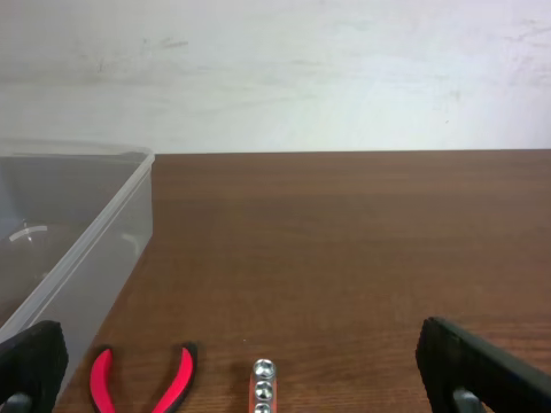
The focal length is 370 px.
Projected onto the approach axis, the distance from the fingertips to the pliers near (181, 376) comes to 11.0 centimeters.
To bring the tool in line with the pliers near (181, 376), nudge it left.
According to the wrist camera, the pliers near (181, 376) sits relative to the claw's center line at 14.8 centimeters down.
